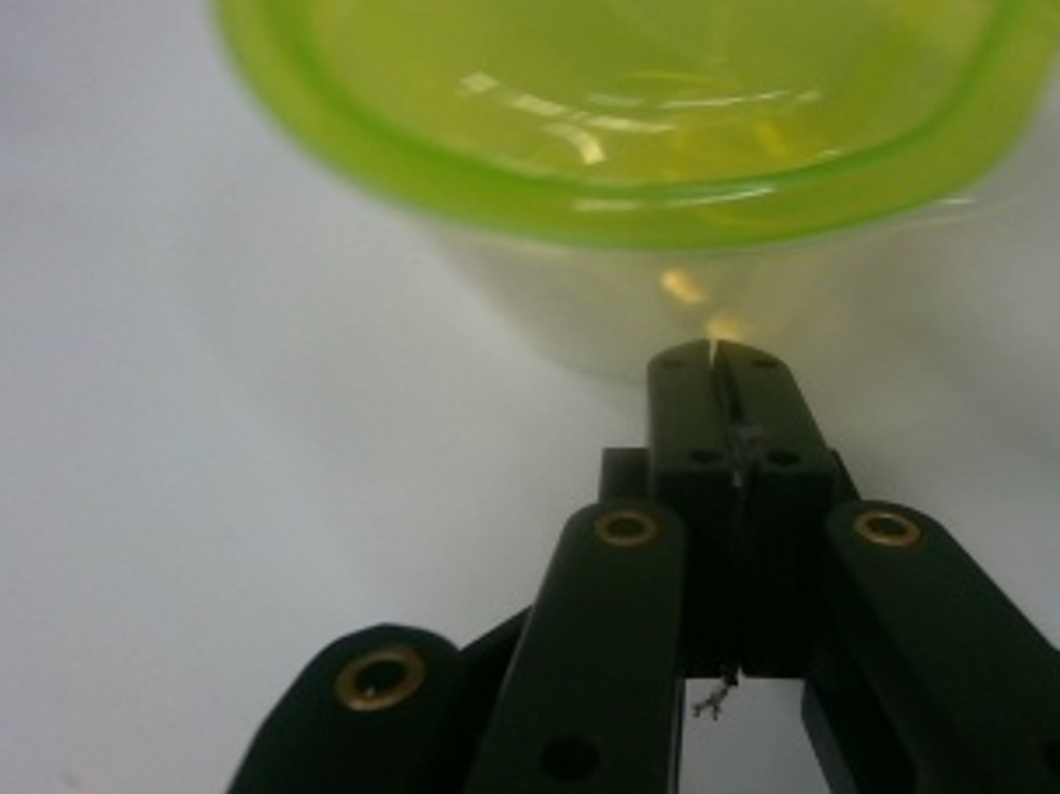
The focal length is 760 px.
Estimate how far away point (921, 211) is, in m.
0.14
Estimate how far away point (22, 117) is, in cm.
17.3
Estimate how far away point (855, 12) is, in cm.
16.8
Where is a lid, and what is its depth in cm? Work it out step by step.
Position in the image: (659, 103)
Endpoints: (267, 101), (1033, 101)
Size in the image = 1033 - 267 = 766 px
Physical size: about 16.3 cm
Depth = focal length * physical size / size in the image = 760 * 16.3 / 766 = 16.2 cm
